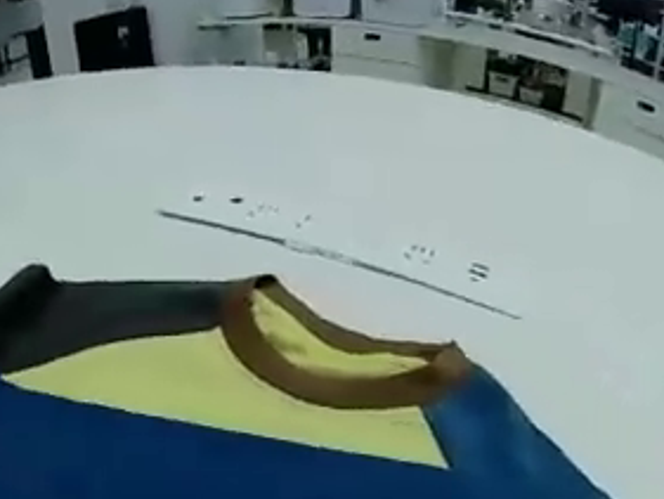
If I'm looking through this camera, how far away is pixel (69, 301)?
I'd say 0.295 meters.
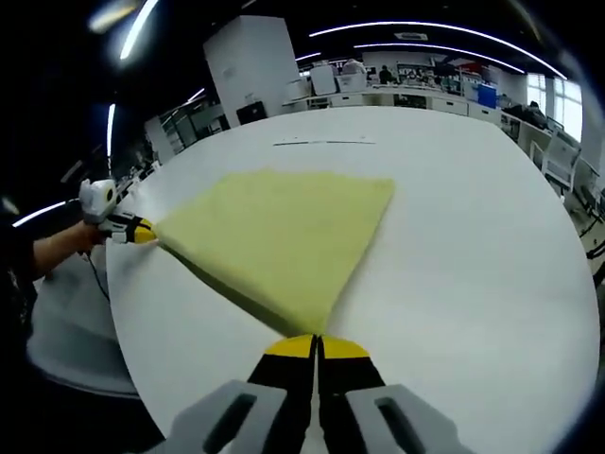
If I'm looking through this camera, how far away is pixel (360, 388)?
I'd say 0.060 meters.
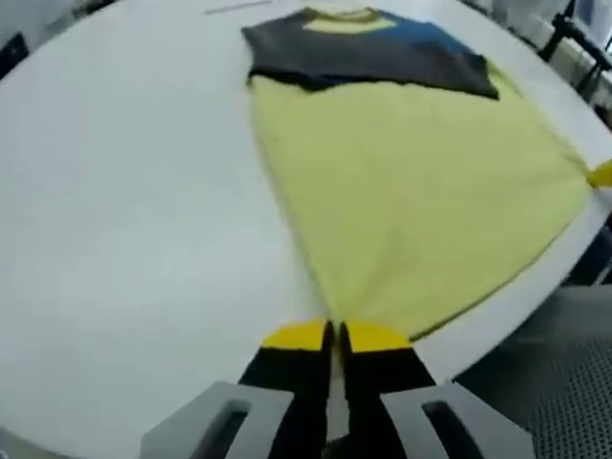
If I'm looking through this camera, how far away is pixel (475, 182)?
I'd say 0.177 meters.
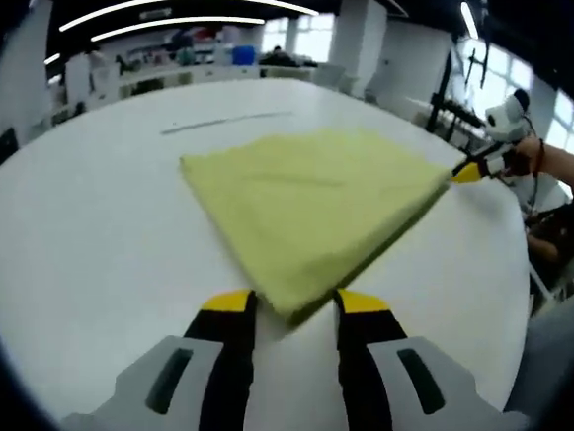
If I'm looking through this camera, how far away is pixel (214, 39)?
I'd say 3.895 meters.
